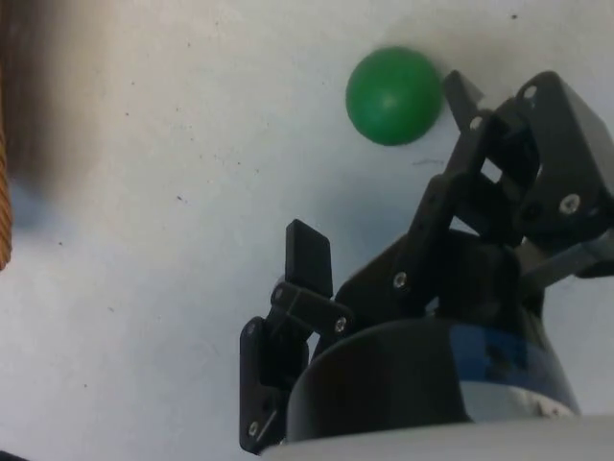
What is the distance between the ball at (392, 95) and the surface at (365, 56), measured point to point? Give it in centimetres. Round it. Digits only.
4
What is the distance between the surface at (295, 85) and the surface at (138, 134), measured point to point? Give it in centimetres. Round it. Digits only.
9
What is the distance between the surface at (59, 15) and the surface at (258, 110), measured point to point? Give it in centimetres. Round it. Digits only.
10
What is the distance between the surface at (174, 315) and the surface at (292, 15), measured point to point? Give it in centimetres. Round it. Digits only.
24
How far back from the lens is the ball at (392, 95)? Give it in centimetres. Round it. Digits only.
25
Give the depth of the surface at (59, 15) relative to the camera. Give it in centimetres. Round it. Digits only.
28
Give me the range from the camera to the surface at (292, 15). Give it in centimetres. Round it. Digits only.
27
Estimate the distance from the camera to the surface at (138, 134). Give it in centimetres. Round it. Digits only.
32
